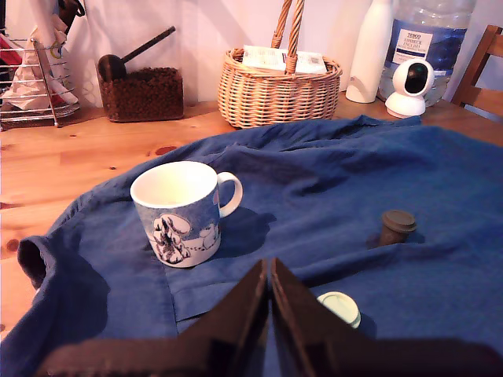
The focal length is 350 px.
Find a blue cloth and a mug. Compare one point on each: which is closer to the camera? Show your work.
Blue cloth: pixel (320, 180), depth ≈ 48.4 cm
Mug: pixel (175, 194), depth ≈ 37.5 cm
Depths: 37.5 < 48.4
Closer to the camera: mug
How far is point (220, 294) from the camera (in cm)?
32.1
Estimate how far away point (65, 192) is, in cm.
46.3
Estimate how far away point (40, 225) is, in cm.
40.7
